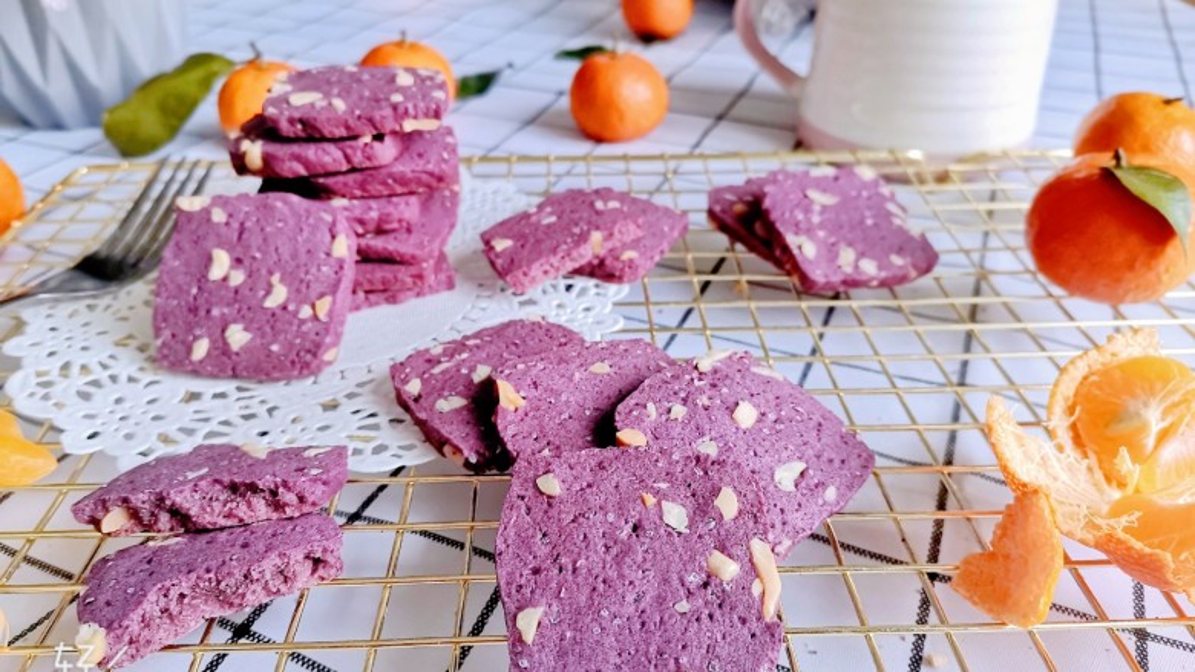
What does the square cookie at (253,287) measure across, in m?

0.050 meters

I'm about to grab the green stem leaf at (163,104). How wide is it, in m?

0.019 meters

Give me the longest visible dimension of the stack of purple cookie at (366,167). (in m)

0.063 meters

